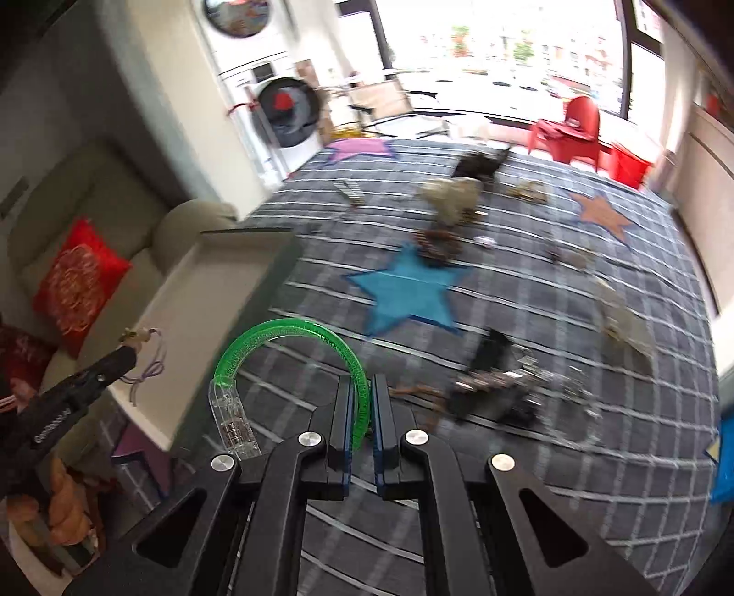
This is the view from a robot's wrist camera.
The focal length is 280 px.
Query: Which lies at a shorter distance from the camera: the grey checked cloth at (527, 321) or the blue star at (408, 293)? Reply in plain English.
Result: Looking at the grey checked cloth at (527, 321) and the blue star at (408, 293), what sits nearer the lens is the grey checked cloth.
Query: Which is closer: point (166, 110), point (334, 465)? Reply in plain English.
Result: Checking point (166, 110) against point (334, 465), the one with less depth is point (334, 465).
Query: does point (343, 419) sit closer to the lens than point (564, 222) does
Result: yes
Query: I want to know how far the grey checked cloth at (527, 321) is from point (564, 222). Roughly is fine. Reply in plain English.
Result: Going straight from the grey checked cloth at (527, 321) to point (564, 222) covers 18 cm.
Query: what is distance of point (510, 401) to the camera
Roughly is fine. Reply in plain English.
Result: Relative to the camera, point (510, 401) sits at a depth of 19 cm.
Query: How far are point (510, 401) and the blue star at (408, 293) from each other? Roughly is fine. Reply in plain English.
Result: The actual distance between point (510, 401) and the blue star at (408, 293) is close to 14 cm.
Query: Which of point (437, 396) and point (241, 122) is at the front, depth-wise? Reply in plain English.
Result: Of point (437, 396) and point (241, 122), the camera is closer to point (437, 396).
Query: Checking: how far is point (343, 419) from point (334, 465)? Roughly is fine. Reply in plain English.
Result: Point (334, 465) lies at a distance from point (343, 419) of about 2 cm.
